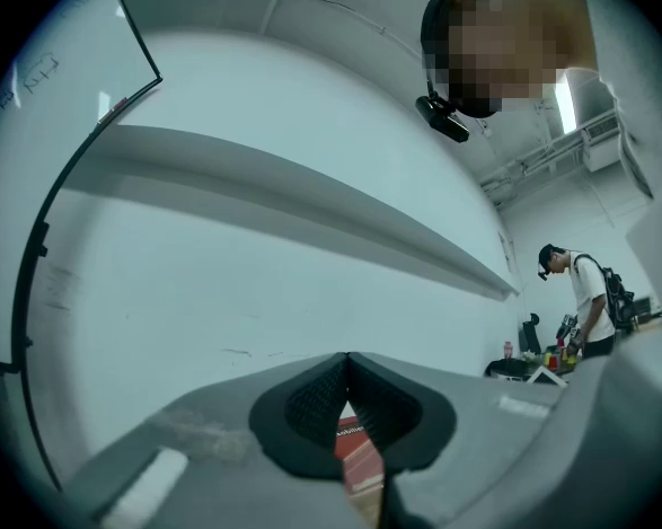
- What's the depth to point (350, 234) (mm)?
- Approximately 637 mm.
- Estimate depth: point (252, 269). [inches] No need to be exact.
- Approximately 18 in.
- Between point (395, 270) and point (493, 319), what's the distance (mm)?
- Approximately 1455 mm.
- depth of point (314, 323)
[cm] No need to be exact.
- Approximately 48 cm.
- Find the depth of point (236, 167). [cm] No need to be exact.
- Approximately 42 cm.
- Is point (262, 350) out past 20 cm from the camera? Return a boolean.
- True
